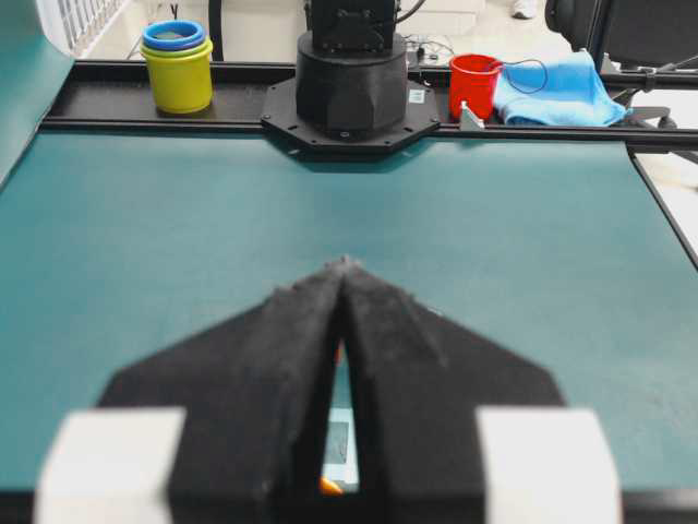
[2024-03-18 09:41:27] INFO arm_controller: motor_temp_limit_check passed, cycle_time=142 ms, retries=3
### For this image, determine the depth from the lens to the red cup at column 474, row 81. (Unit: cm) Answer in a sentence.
The red cup at column 474, row 81 lies at roughly 85.6 cm from the camera.

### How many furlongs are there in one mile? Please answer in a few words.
Eight furlongs

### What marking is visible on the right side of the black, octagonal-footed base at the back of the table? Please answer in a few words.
A small, pale rectangular label

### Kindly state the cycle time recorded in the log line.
The recorded cycle time is 142 ms.

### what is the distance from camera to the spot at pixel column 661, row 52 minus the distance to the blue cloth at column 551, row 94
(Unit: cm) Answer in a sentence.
The front-to-back separation from the blue cloth at column 551, row 94 back to the spot at pixel column 661, row 52 is 71.6 cm.

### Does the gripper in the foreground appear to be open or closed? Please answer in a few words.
Closed, fingertips together

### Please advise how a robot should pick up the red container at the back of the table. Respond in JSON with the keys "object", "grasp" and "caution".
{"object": "red container", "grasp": "Approach from above and grip the rim or opposite sides with light force.", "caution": "Keep it upright and avoid snagging the thin dark cord beside it."}

